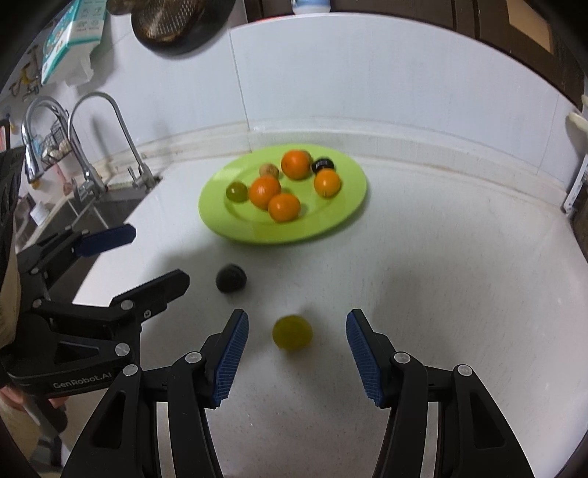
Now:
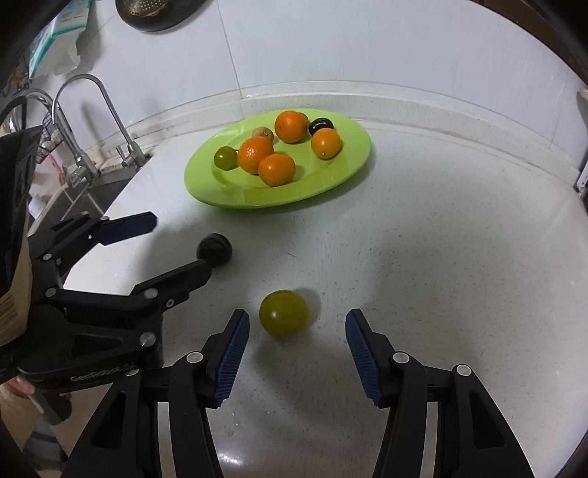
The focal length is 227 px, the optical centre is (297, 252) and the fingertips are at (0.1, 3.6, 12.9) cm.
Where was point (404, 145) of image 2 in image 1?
[397, 181]
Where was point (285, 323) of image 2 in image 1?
[293, 340]
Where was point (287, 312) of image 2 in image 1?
[295, 332]
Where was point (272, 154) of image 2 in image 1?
[280, 193]
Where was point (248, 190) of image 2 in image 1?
[257, 225]
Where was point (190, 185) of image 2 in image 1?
[204, 215]
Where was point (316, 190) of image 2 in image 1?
[318, 228]
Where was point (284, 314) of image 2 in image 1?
[292, 333]
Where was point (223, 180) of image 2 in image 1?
[235, 213]
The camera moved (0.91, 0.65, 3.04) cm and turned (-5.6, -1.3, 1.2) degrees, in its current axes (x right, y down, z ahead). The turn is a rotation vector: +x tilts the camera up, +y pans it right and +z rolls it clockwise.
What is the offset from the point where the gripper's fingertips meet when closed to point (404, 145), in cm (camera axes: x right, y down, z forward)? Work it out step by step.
Same point in image 1: (397, 181)
Lens distortion: too large to triangulate
Depth by eye ~ 24.3 cm
Right of the camera ~ 13.7 cm
Down from the camera ~ -13.8 cm
From the fingertips = (right, down, depth) - fingertips = (13.7, -13.8, 24.3) - (0.1, 3.6, 12.9) = (13.6, -17.4, 11.4) cm
Between the fingers? no
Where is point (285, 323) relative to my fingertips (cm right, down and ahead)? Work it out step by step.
Same point in image 1: (293, 340)
Lens distortion: small
Without the rotation = (293, 340) rotated by (5.6, 1.3, -1.2) degrees = (300, 315)
Parallax in x = 300 - 285 = 15 px
Pixels from centre = 300 - 297 = 3 px
Depth = (focal length * move right - pixels from centre * move ahead) / parallax = (227 * 0.91 - 3 * 3.04) / 15 = (206.57 - 9.12) / 15 = 197.45 / 15 = 13.2 cm
Right of the camera = (x - centre x) * depth / focal length = (285 - 297) * 13.2 / 227 = -0.7 cm
Down from the camera = (y - centre y) * depth / focal length = (323 - 252) * 13.2 / 227 = 4.1 cm
From the fingertips = (right, down, depth) - fingertips = (-0.7, 4.1, 13.2) - (0.1, 3.6, 12.9) = (-0.8, 0.5, 0.3) cm
Between the fingers? yes
